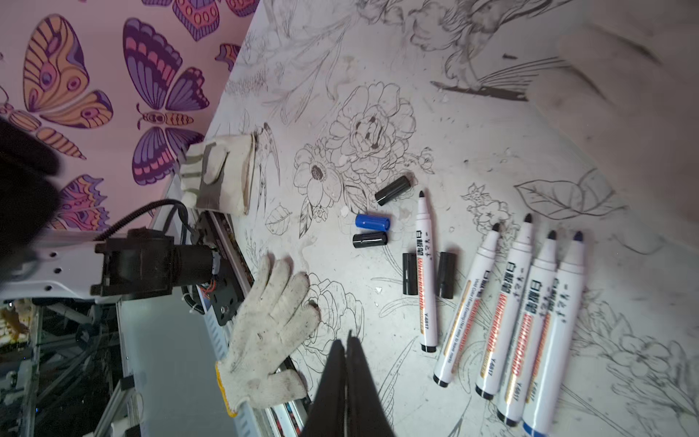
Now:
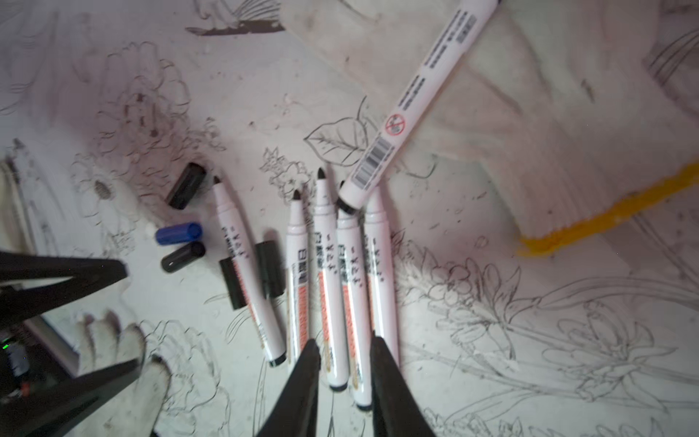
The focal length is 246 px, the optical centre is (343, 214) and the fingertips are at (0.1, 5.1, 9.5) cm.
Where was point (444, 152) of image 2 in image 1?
[677, 239]
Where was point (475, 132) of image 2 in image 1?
out of view
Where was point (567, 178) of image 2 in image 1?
out of view
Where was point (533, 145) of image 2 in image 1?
out of view
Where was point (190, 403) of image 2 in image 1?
[328, 349]
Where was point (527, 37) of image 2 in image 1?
out of view
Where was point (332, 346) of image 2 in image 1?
[495, 358]
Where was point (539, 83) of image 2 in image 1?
out of view
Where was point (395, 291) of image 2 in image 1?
[572, 339]
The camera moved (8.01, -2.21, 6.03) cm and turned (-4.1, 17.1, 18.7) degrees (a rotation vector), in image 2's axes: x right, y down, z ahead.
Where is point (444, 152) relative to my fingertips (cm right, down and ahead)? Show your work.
Same point in image 1: (677, 239)
Lens distortion: small
Without the rotation = (677, 239) rotated by (4.1, -17.1, -18.7) degrees = (519, 147)
Parallax in x = 519 - 444 = 75 px
Pixels from centre = 519 - 343 = 176 px
Depth = (focal length * move right - pixels from centre * move ahead) / parallax = (246 * 8.01 - 176 * 6.03) / 75 = (1970.46 - 1061.28) / 75 = 909.18 / 75 = 12.1 cm
Right of the camera: about 5.0 cm
Down from the camera: about -2.9 cm
From the fingertips = (right, down, depth) - fingertips = (5.0, -2.9, 12.1) - (0.1, 5.1, 9.5) = (4.9, -8.0, 2.6) cm
Between the fingers? no
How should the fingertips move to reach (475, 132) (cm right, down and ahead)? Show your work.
Same point in image 1: out of view, so can't triangulate
Depth: about 11.4 cm
Right of the camera: about 6.2 cm
Down from the camera: about -3.5 cm
From the fingertips = (right, down, depth) - fingertips = (6.2, -3.5, 11.4) - (0.1, 5.1, 9.5) = (6.1, -8.6, 1.9) cm
Between the fingers? no
